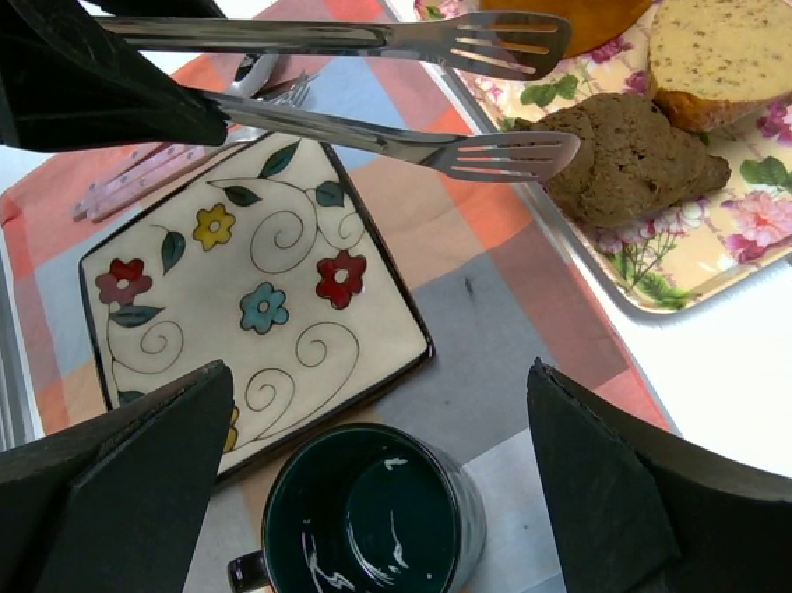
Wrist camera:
**Robot hand: nearer to the checked placemat @ x=514, y=307 or to the flowered plate @ x=256, y=272?**
the checked placemat

**from the fingertips, is the dark mug @ x=368, y=537 under 30 cm away
(Y/N)**
Y

**How far ahead of the fingertips, along the gripper's axis, is the tan slice @ x=724, y=42?**
approx. 20.8 cm

**gap between jaw tips and the bread @ x=633, y=154?**
approx. 19.4 cm

**Are the gripper fingertips closer than 30 cm to the floral tray @ x=738, y=237? (Y/N)**
Y

